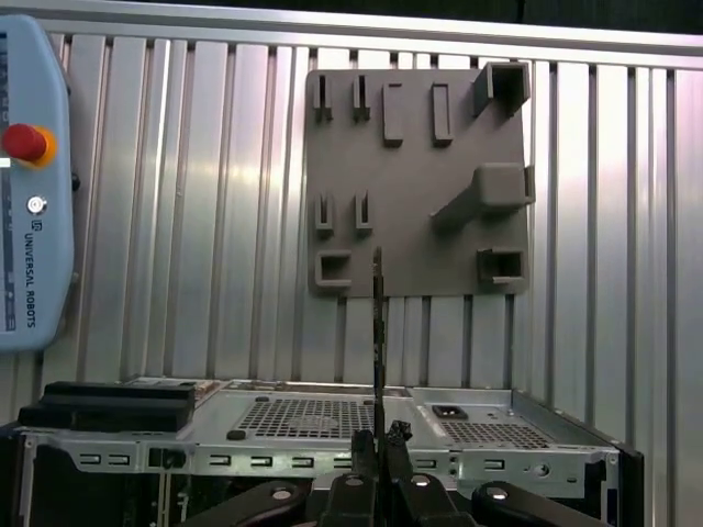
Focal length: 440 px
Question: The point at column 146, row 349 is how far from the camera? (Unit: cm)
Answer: 39.8 cm

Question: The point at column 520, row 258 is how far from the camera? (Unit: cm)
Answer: 37.2 cm

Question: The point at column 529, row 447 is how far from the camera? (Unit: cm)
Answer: 26.7 cm

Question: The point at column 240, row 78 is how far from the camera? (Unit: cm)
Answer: 41.8 cm

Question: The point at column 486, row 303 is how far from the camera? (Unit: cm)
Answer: 41.0 cm

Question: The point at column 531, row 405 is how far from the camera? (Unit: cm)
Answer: 35.8 cm

